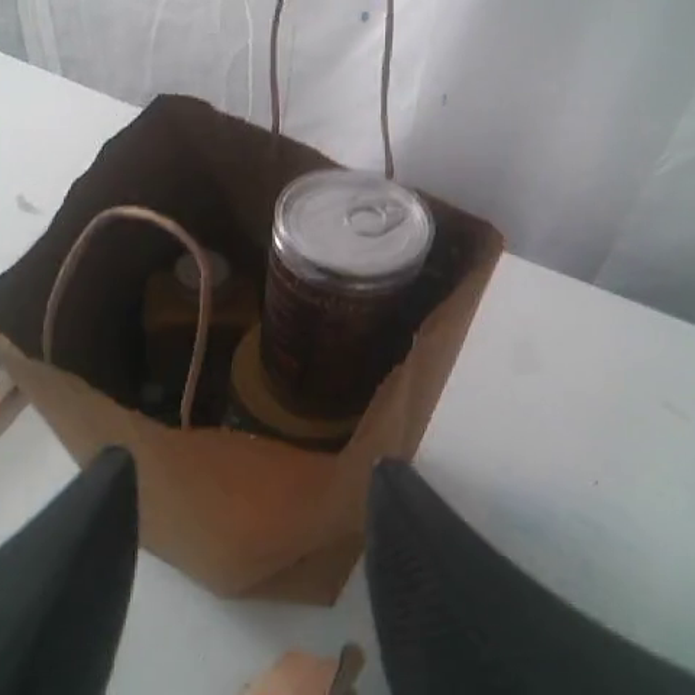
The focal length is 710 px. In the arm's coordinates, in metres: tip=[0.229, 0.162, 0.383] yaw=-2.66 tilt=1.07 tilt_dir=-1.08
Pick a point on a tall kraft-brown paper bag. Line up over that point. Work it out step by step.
Tall kraft-brown paper bag: at (229, 507)
Where the gripper would land: below the image
Error right in the image ≈ -0.012 m
Error up in the image ≈ 0.094 m
Image right, in the arm's axes = (cos(yaw), sin(yaw)) = (cos(-2.66), sin(-2.66)) = (-0.886, -0.463)
Image up, in the arm's axes = (-sin(yaw), cos(yaw)) = (0.463, -0.886)
Move = error right × image right + error up × image up = -0.012 × (-0.886, -0.463) + 0.094 × (0.463, -0.886) = (0.054, -0.078) m
New position = tip + move = (0.229, 0.162) + (0.054, -0.078) = (0.283, 0.084) m
Length of the move = √(0.054² + (-0.078)²) = 0.095 m
Lined up to begin with (within 0.02 m)? 0.095 ≥ 0.02, so no
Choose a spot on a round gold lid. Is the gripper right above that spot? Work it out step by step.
Round gold lid: at (254, 380)
Where the gripper would land: below the image
Error right in the image ≈ 0.000 m
Error up in the image ≈ 0.185 m
Image right, in the arm's axes = (cos(yaw), sin(yaw)) = (cos(-2.66), sin(-2.66)) = (-0.886, -0.463)
Image up, in the arm's axes = (-sin(yaw), cos(yaw)) = (0.463, -0.886)
Move = error right × image right + error up × image up = 0.000 × (-0.886, -0.463) + 0.185 × (0.463, -0.886) = (0.086, -0.164) m
New position = tip + move = (0.229, 0.162) + (0.086, -0.164) = (0.315, -0.002) m
Length of the move = √(0.086² + (-0.164)²) = 0.185 m
Lined up (within 0.02 m)? 0.185 ≥ 0.02, so no
